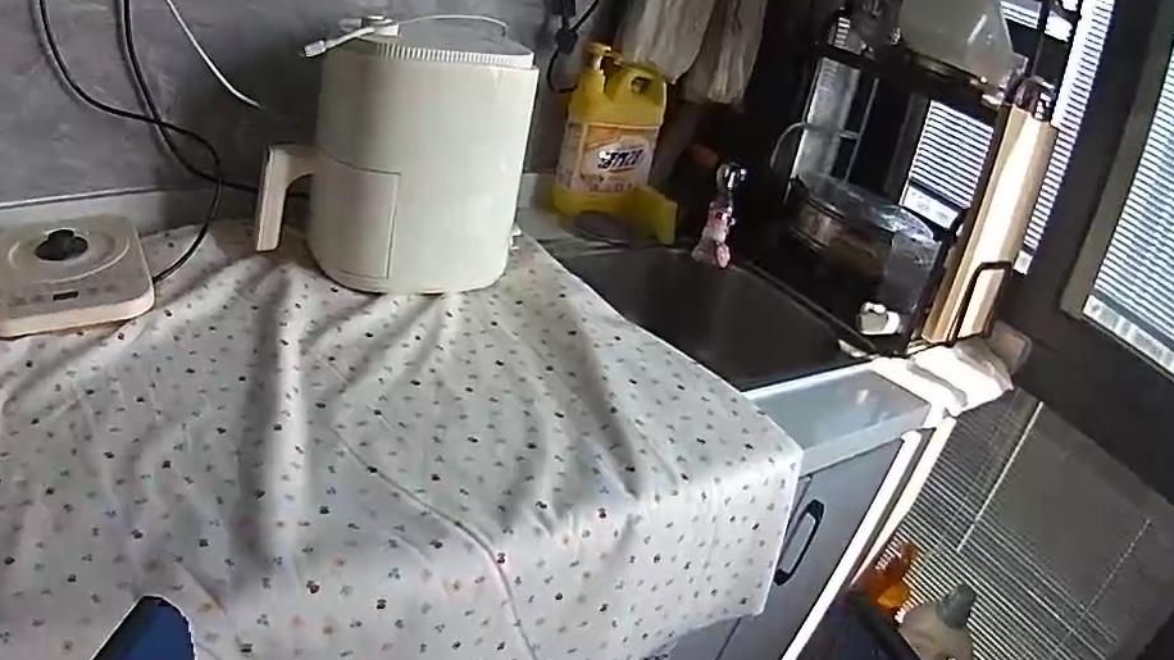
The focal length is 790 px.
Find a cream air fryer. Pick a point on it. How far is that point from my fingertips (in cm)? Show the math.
Where the fingertips would meet: pixel (499, 586), depth ≈ 13.1 cm
Cream air fryer: pixel (412, 164), depth ≈ 72.0 cm
Forward = object depth − fingertip depth = 72.0 − 13.1 = 58.9 cm
Right of the fingertips ≈ -8.3 cm
Down from the fingertips ≈ -23.8 cm
Total distance = √(forward² + right² + down²) = √(58.9² + (-8.3)² + (-23.8)²) = 64.1 cm
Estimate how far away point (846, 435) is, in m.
0.726
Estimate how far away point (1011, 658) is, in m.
0.994
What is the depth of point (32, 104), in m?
0.711
